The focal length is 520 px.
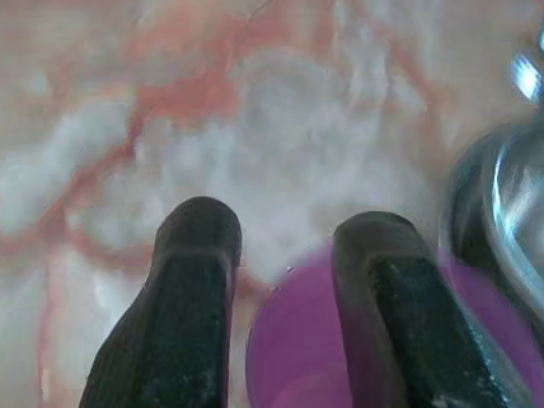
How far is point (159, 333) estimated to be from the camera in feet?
0.201

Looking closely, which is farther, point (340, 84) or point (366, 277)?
point (340, 84)

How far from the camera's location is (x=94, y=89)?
32.5cm

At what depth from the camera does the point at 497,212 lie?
20.6 cm

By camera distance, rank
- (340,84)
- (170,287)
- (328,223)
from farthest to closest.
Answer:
1. (340,84)
2. (328,223)
3. (170,287)

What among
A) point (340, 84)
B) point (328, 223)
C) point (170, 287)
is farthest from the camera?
point (340, 84)

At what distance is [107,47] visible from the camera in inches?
13.99

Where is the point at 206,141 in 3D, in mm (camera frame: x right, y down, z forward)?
(-38, -36, 300)

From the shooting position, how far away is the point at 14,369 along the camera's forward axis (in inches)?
8.06

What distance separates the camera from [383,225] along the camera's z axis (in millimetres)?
93

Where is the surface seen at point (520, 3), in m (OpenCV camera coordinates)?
(0.208, -0.168, 0.442)

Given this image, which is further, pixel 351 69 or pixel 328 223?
pixel 351 69

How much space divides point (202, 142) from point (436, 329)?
248 mm

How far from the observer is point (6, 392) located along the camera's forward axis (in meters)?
0.198

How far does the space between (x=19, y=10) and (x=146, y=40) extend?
0.106 metres

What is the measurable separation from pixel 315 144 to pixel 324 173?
0.079 ft

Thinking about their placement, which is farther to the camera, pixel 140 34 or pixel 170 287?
pixel 140 34

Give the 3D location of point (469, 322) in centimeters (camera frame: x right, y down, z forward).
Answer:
(2.5, 1.5, 6.8)

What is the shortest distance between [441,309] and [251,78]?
0.968ft

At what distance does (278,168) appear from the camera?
0.956 feet

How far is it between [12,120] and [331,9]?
0.252 metres

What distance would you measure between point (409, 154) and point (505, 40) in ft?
0.540

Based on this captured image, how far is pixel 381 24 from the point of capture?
404 millimetres
